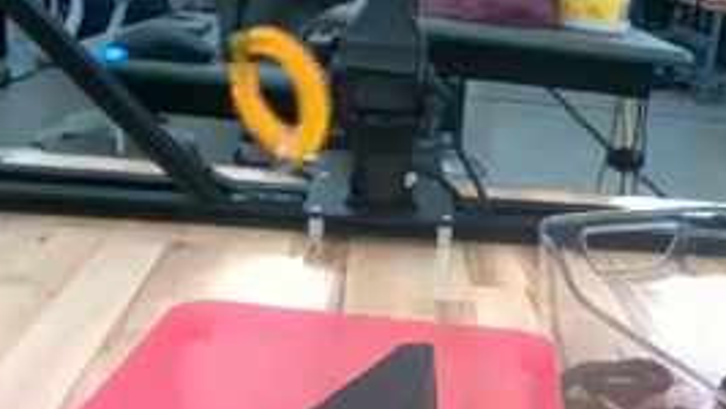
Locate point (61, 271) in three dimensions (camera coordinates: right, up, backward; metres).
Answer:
(-0.205, -0.047, -0.655)

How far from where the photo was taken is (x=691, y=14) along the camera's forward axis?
5099mm

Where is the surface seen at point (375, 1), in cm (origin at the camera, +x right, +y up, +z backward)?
(1.3, 16.4, -72.6)

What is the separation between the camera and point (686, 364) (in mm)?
558

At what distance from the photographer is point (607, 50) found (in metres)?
1.05

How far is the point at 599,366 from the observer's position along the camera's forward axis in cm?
53.0

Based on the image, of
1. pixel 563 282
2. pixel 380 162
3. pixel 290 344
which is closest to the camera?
pixel 290 344

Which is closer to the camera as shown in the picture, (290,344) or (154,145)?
(290,344)

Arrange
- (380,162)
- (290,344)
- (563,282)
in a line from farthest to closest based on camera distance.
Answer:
(380,162) → (563,282) → (290,344)

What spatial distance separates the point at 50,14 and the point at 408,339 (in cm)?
44.4

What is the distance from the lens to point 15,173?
810 mm

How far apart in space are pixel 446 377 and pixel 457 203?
37.0 centimetres

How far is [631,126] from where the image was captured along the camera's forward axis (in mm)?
1364

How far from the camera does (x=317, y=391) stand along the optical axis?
0.46 m

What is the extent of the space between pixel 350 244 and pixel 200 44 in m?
0.52

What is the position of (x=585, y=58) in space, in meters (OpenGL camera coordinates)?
(0.273, 0.179, -1.057)

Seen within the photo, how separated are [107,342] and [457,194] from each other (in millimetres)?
358

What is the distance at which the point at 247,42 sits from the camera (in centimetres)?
36.9

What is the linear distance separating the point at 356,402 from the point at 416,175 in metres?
0.73

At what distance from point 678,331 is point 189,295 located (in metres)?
0.34

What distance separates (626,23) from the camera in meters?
1.18

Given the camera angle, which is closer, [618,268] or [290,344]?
[290,344]
